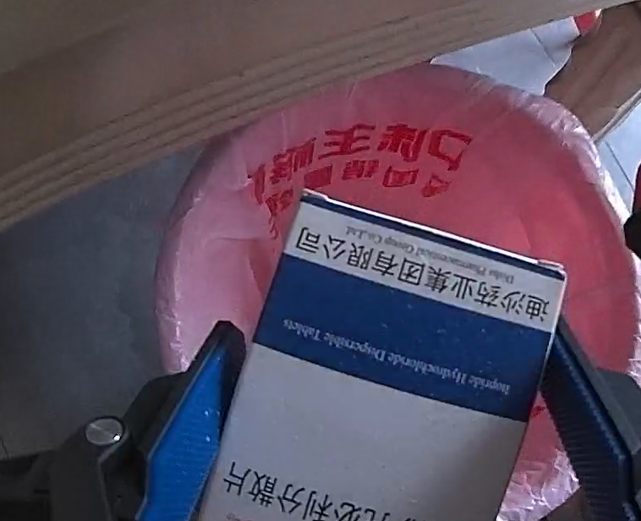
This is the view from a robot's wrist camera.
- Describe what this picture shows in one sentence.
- A gripper with blue-padded jaws holds a white and blue medicine box with upside-down Chinese and English text above a round container lined with pink plastic, with wooden boards nearby.
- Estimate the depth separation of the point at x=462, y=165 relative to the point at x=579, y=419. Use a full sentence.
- The distance from the camera to the point at x=462, y=165 exceeds that to the point at x=579, y=419 by 24.7 centimetres.
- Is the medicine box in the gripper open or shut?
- It looks shut.
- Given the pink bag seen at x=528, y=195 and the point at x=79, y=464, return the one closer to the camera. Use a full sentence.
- In the comparison between the pink bag seen at x=528, y=195 and the point at x=79, y=464, the closer to the camera is the point at x=79, y=464.
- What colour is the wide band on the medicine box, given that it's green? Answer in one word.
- Blue
